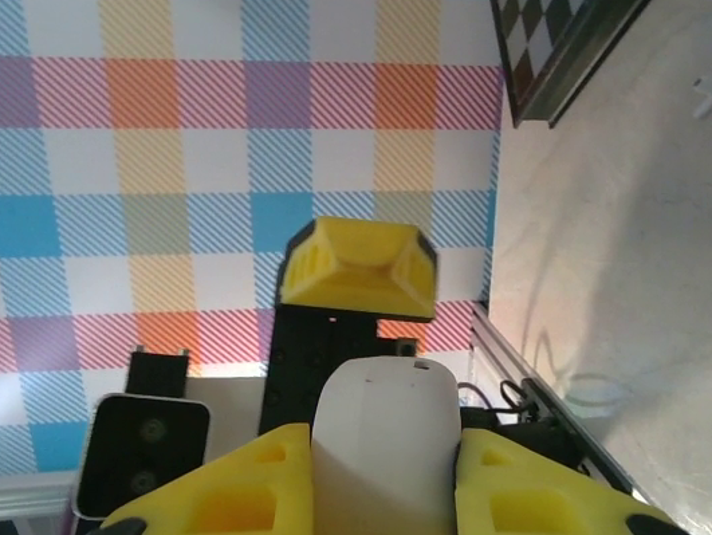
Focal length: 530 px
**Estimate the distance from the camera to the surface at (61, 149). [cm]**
70.5 cm

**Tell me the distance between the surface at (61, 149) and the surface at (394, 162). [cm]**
44.8 cm

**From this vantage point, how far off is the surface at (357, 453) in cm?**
8.2 cm

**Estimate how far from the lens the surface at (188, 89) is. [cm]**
69.7 cm

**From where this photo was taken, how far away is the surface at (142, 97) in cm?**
69.5 cm

